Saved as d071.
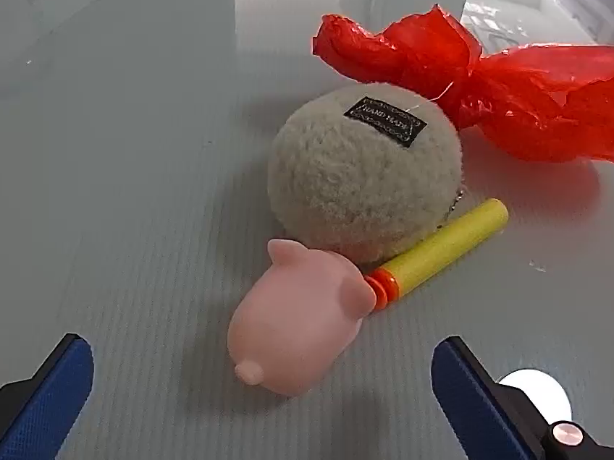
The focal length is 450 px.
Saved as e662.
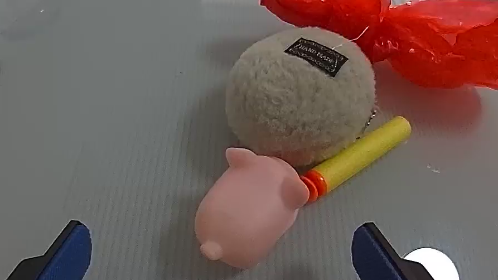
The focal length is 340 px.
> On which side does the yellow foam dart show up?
Right.
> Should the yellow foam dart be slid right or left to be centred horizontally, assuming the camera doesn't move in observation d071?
Left.
